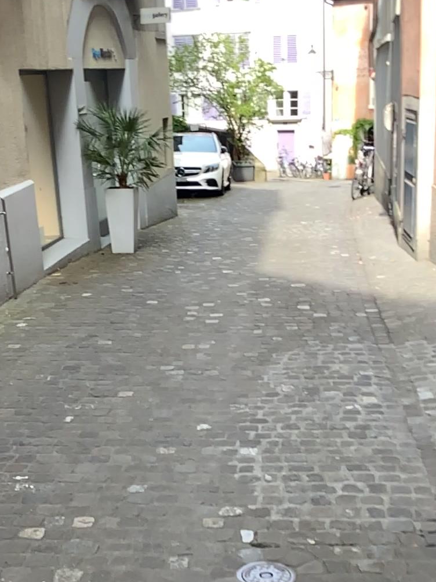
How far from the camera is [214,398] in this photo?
15.5 feet

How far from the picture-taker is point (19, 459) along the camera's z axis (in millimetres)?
3945

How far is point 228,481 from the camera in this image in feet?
12.1

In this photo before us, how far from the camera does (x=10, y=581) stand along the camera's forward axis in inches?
114

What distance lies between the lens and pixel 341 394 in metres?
4.74

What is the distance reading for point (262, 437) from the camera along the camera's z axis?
4161 mm

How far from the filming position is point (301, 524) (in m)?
3.29

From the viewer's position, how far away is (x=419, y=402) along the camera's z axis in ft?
14.9

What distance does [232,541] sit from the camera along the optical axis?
317cm
